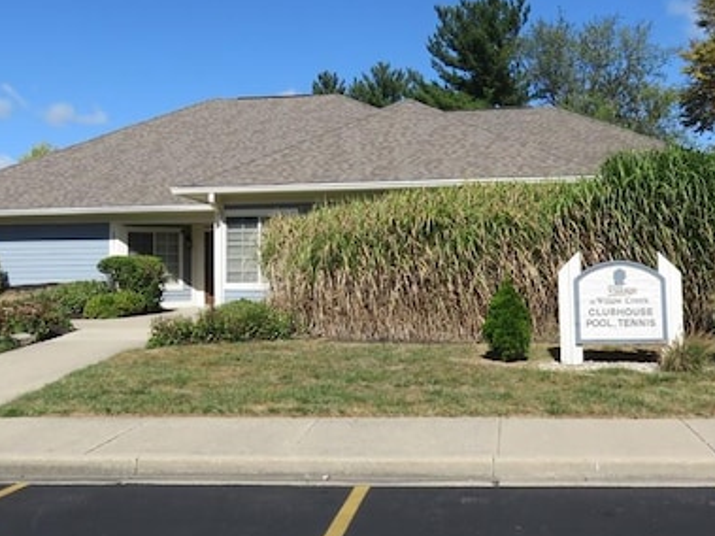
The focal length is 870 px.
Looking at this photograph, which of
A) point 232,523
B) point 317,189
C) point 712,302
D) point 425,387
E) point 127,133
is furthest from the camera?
point 127,133

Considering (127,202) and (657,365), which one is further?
(127,202)

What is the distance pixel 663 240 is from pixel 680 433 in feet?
19.0

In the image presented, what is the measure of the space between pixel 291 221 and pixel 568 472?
9.25m

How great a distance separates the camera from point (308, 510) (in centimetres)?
631

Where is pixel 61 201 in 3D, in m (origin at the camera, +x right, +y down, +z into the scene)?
(-7.40, -1.69, 21.93)

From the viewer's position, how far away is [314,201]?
1886 cm

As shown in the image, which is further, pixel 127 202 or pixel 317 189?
pixel 127 202

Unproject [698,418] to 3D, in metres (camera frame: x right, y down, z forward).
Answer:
(3.28, 1.43, 8.47)

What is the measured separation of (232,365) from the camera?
12010 mm

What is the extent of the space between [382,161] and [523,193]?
5.53 metres

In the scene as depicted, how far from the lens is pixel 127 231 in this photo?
22.1 m

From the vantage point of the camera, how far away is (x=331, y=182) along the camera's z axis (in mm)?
18133

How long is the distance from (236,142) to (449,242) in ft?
38.1

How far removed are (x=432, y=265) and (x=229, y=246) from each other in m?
6.69

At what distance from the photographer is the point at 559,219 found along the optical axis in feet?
44.9

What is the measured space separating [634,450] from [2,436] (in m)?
5.77

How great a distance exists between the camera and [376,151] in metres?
19.9

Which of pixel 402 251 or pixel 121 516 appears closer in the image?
pixel 121 516

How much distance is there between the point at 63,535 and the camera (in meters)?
5.88

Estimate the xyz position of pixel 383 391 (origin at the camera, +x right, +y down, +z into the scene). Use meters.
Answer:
(0.30, 1.38, 9.98)

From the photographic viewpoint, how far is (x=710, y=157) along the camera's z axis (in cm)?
1303

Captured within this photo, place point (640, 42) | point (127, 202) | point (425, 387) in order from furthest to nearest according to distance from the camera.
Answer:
1. point (640, 42)
2. point (127, 202)
3. point (425, 387)
